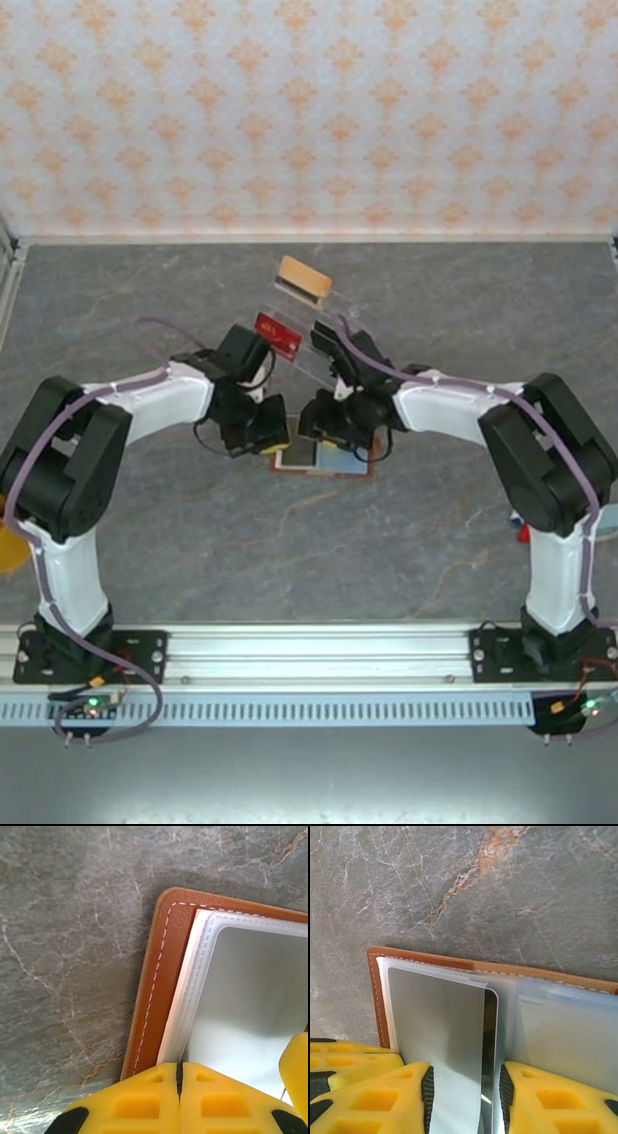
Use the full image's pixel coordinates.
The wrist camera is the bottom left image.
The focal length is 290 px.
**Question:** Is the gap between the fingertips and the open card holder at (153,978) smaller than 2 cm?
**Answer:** No.

